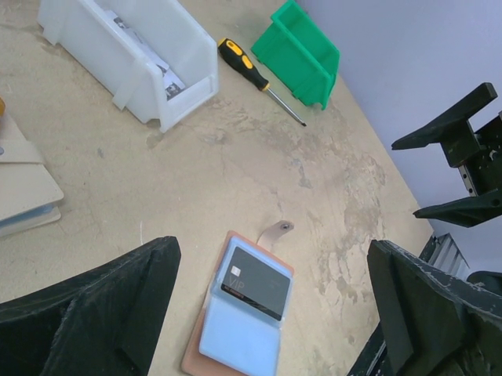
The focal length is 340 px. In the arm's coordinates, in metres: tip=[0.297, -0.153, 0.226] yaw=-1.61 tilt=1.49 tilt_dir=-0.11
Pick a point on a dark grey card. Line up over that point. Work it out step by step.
Dark grey card: pixel (254, 282)
Going straight down, the gripper lands at: (119, 335)
Gap right in the picture ≈ 0.124 m
Gap up in the picture ≈ 0.072 m
Picture right, in the arm's axes = (cos(yaw), sin(yaw)) = (cos(-1.61), sin(-1.61)) = (-0.039, -0.999)
Picture up, in the arm's axes = (-sin(yaw), cos(yaw)) = (0.999, -0.039)
Move = gap right × picture right + gap up × picture up = 0.124 × (-0.039, -0.999) + 0.072 × (0.999, -0.039) = (0.067, -0.127) m
Goal = tip + move = (0.297, -0.153) + (0.067, -0.127) = (0.364, -0.280) m
Length of the move = √(0.067² + (-0.127)²) = 0.144 m
Already lined up (within 0.02 m)? 0.144 ≥ 0.02, so no
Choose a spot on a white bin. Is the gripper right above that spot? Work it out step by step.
White bin: pixel (78, 27)
Going straight down, the gripper lands at: (119, 335)
Gap right in the picture ≈ -0.131 m
Gap up in the picture ≈ 0.258 m
Picture right, in the arm's axes = (cos(yaw), sin(yaw)) = (cos(-1.61), sin(-1.61)) = (-0.039, -0.999)
Picture up, in the arm's axes = (-sin(yaw), cos(yaw)) = (0.999, -0.039)
Move = gap right × picture right + gap up × picture up = -0.131 × (-0.039, -0.999) + 0.258 × (0.999, -0.039) = (0.263, 0.121) m
Goal = tip + move = (0.297, -0.153) + (0.263, 0.121) = (0.560, -0.032) m
Length of the move = √(0.263² + 0.121²) = 0.289 m
Lined up (within 0.02 m)? 0.289 ≥ 0.02, so no
